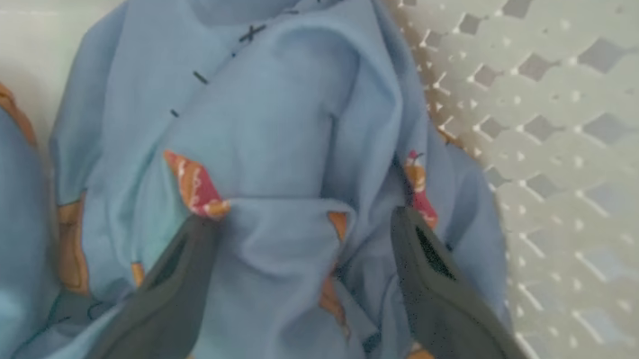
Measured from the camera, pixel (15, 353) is 12 centimeters away.
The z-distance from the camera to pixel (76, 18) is 12 centimeters.
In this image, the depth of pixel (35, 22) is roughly 12 centimeters.
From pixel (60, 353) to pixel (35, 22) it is 9 centimeters.
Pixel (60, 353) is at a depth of 11 centimeters.
